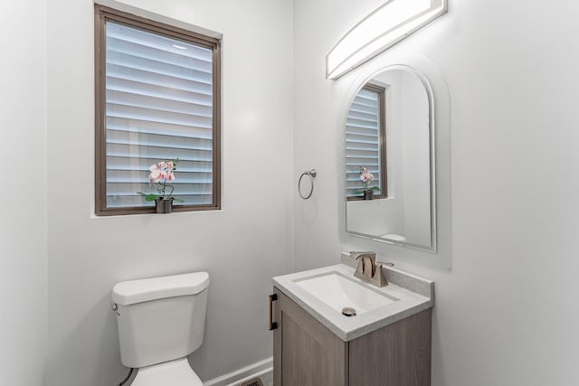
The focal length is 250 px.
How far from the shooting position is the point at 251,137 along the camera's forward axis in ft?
5.38

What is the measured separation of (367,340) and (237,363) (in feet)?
3.87

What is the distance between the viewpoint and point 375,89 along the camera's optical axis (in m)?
1.17

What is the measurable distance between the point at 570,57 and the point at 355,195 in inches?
33.4

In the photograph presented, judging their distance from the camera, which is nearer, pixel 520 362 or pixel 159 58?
pixel 520 362

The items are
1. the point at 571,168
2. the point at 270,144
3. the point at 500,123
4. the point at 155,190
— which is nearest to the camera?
the point at 571,168

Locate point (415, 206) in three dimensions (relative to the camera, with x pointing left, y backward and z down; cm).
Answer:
(-52, -102, 6)

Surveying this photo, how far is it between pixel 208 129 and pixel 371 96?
39.3 inches

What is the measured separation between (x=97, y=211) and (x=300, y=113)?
1.32 m

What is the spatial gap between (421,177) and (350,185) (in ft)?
1.29

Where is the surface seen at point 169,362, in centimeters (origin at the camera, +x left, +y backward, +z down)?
(60, -124, 84)

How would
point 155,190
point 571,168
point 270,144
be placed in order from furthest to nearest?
point 270,144 > point 155,190 > point 571,168

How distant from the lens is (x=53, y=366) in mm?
1169

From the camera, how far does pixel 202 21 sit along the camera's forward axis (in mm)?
1474

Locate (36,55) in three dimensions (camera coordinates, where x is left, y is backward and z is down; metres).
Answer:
(1.04, -1.02, -0.57)

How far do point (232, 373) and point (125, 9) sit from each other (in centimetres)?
220

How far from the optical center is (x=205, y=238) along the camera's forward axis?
1500mm

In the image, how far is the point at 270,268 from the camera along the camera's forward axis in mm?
1717

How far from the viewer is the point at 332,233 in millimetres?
1459

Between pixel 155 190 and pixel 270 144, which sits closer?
pixel 155 190

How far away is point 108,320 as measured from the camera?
1269 millimetres

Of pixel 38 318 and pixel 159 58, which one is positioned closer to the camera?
pixel 38 318

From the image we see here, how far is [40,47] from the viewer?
1067mm
